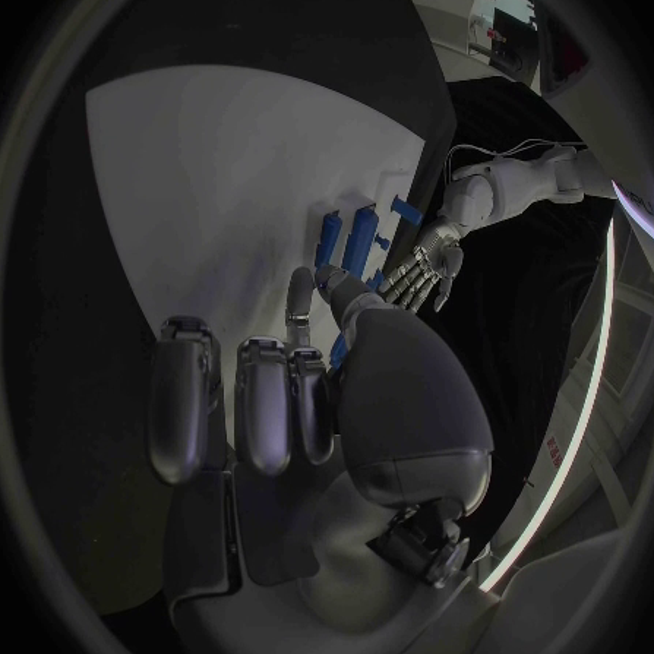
The actual distance between point 302,217 and point 243,316 is close to 7 centimeters.
Between point 367,125 and point 291,224, the distance is 10 centimeters.
Point 226,163 has a depth from the camera of 7 centimeters.
As the crow flies, point 226,163 to point 209,243 is 3 centimeters.
The camera sees point 243,316 at a depth of 13 centimeters.
The z-distance from the camera to point 291,224 is 13 centimeters.
Point 302,217 appears at a camera distance of 13 centimeters.
